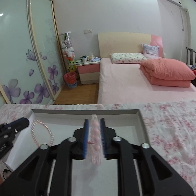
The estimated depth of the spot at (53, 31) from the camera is 1.40 m.
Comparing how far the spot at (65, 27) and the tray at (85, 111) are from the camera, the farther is the spot at (65, 27).
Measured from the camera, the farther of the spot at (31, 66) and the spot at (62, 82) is the spot at (62, 82).
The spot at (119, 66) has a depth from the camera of 1.37 m.
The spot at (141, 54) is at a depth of 1.57 m.
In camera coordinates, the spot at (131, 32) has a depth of 1.51 m.
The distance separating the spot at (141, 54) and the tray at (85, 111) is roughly 1.85 m.
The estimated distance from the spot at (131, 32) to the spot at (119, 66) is 0.97 m.
